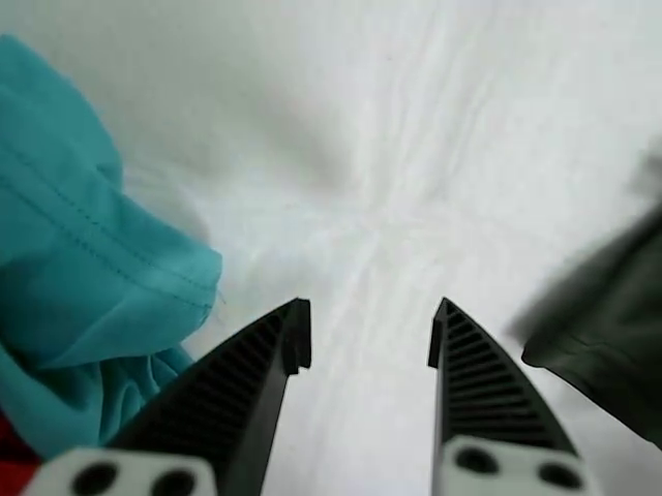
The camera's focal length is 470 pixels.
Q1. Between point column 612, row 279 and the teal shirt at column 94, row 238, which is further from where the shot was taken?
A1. Point column 612, row 279.

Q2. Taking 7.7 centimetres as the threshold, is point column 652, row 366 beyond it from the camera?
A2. Yes.

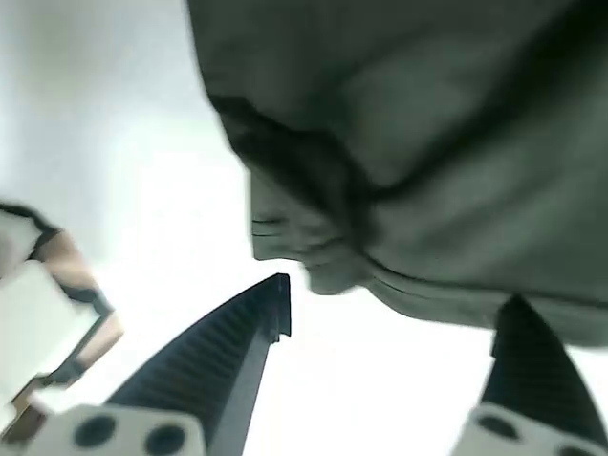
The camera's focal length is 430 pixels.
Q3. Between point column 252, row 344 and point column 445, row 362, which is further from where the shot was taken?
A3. Point column 445, row 362.

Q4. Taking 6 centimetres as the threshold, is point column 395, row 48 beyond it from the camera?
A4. Yes.

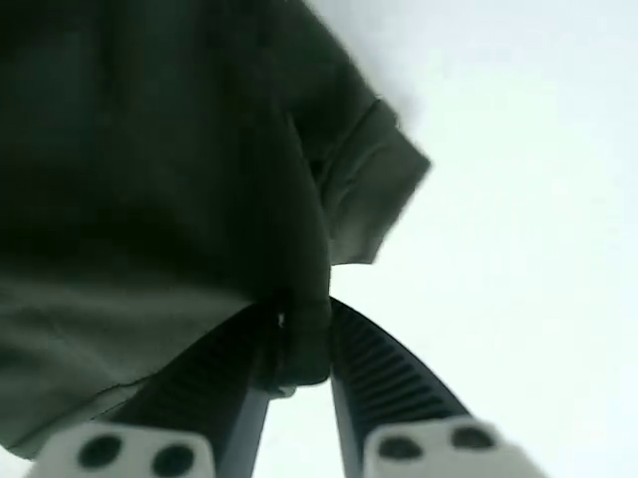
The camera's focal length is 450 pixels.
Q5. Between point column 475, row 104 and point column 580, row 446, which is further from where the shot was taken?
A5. Point column 580, row 446.

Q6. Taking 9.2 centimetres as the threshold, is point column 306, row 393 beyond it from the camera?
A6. Yes.

